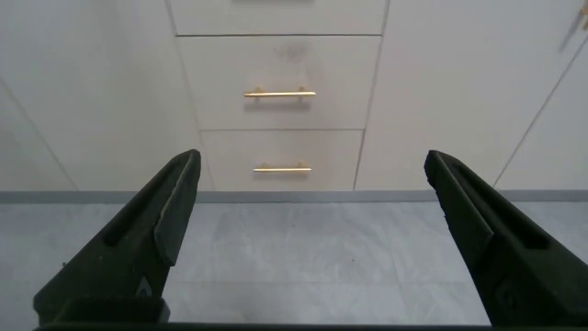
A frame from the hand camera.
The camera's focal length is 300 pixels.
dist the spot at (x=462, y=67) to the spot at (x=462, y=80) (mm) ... 31
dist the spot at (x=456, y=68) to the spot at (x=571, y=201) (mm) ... 687
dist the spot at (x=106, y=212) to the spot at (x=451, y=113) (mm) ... 978
